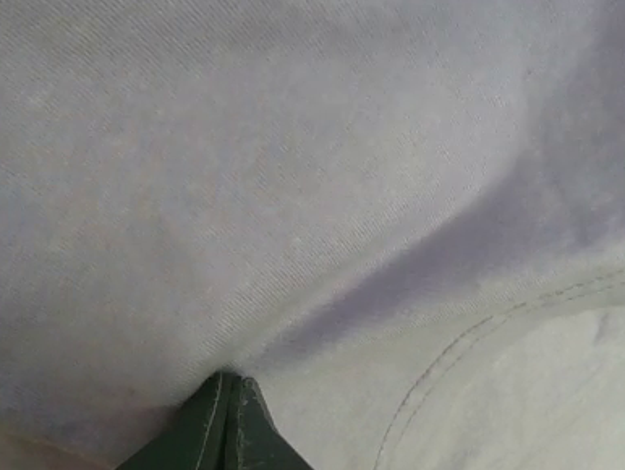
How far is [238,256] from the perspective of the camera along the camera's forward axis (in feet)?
0.397

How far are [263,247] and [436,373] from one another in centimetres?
8.1

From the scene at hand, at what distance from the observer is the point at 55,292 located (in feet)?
0.338

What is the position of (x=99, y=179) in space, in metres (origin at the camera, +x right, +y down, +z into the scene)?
(-0.036, -0.009, 0.104)

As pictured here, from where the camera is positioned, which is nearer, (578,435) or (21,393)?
(21,393)

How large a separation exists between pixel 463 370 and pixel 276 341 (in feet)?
0.248

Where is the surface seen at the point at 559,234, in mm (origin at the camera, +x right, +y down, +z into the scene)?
(64, 0, 170)

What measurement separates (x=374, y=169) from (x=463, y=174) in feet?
0.091

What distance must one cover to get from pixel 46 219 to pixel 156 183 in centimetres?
2.0

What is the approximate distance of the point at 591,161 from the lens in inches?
6.50

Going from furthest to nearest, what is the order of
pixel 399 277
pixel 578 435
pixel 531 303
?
pixel 578 435 → pixel 531 303 → pixel 399 277

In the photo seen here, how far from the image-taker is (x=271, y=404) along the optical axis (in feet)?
0.488

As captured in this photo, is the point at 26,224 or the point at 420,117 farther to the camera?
the point at 420,117

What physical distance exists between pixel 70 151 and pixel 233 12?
0.116 ft

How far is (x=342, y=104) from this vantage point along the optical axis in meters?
0.125

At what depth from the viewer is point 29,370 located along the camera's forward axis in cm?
10.5

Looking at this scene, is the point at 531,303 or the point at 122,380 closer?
the point at 122,380

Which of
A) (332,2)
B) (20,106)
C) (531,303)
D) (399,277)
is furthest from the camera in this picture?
(531,303)

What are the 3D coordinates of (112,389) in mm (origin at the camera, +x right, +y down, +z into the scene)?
(-38, 29, 116)

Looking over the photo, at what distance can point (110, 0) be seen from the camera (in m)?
0.096

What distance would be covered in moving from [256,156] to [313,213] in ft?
0.057

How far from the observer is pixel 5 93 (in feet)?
0.304

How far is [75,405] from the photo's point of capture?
4.43 inches
